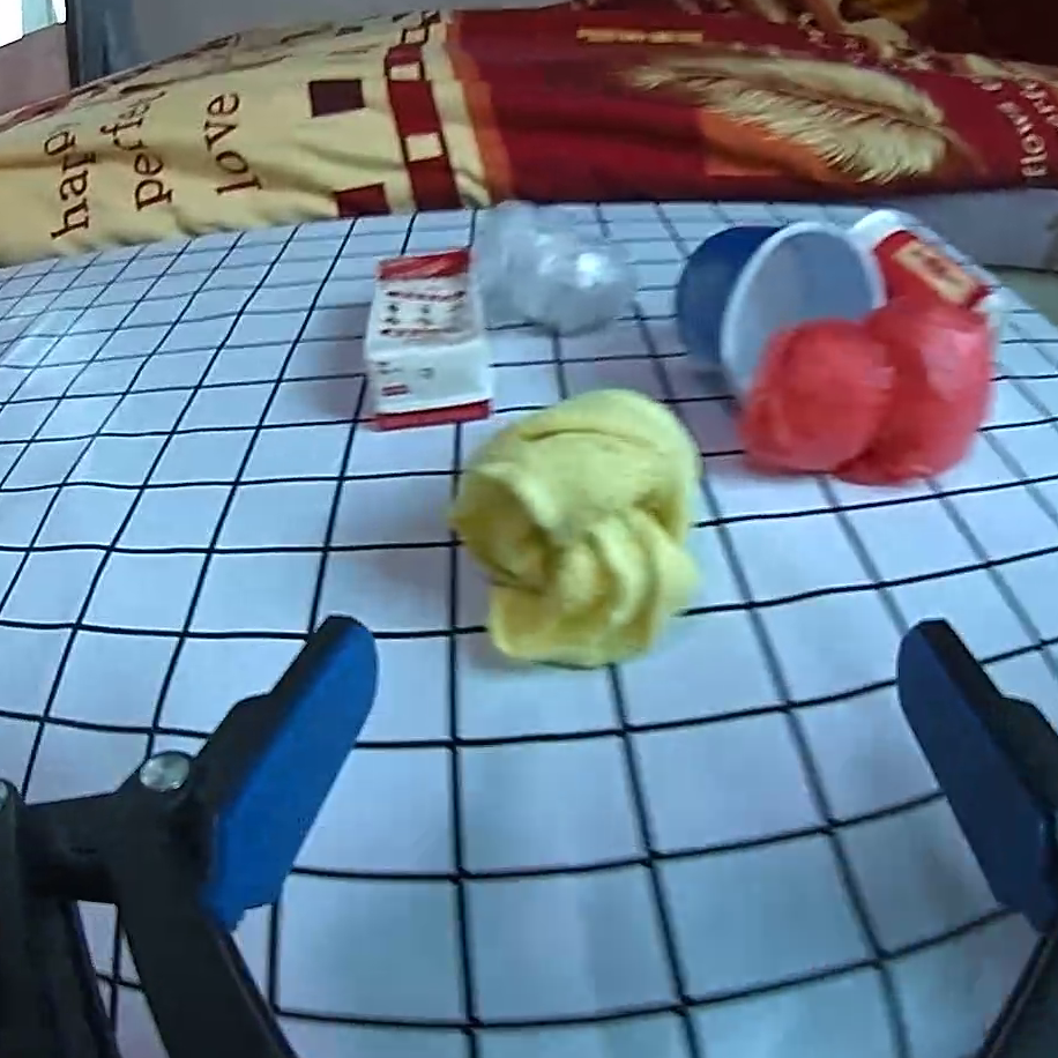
If a box is put right beside the yellow cloth wad on its right-hand side in the picture, is it horizontally closer to the blue cup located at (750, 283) than the yellow cloth wad is?
Answer:
Yes.
Which of the blue cup or the yellow cloth wad would come nearer the other if slid leftward in the camera's view?
Answer:
The blue cup.
If this photo were flipped upside down, would the yellow cloth wad appear above the blue cup?
Answer:
Yes.
